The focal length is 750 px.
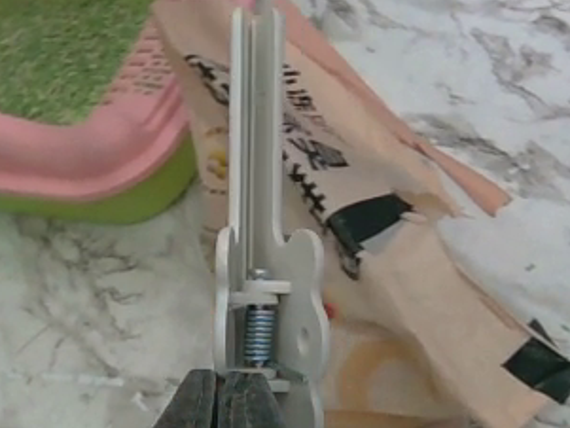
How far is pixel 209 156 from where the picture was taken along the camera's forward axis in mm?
407

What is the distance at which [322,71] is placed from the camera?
0.411 m

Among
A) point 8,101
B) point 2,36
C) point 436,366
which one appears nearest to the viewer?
point 436,366

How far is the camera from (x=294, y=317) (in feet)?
0.539

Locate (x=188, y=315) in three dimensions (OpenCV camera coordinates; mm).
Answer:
(-65, 69, 499)

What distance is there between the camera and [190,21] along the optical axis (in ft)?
1.310

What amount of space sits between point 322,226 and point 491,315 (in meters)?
0.077

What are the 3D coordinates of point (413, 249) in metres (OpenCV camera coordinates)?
(0.049, 0.014, 0.290)

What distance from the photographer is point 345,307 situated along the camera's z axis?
31.3 cm

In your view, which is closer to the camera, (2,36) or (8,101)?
(8,101)

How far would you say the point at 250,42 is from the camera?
0.585 ft

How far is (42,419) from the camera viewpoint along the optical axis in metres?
0.476

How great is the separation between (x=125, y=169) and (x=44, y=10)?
1.021 feet

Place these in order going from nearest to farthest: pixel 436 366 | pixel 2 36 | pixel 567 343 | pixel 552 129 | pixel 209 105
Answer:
pixel 436 366 → pixel 209 105 → pixel 567 343 → pixel 552 129 → pixel 2 36

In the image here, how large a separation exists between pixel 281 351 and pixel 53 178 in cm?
35.1

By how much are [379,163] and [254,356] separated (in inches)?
7.58

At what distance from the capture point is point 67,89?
643 mm

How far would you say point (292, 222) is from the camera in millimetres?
344

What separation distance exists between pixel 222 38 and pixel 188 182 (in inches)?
6.58

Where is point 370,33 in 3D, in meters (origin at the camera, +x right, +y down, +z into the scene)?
(0.067, -0.142, 0.611)

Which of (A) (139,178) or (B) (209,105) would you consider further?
(A) (139,178)

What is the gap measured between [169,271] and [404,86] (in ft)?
0.732

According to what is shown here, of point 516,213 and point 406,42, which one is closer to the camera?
point 516,213
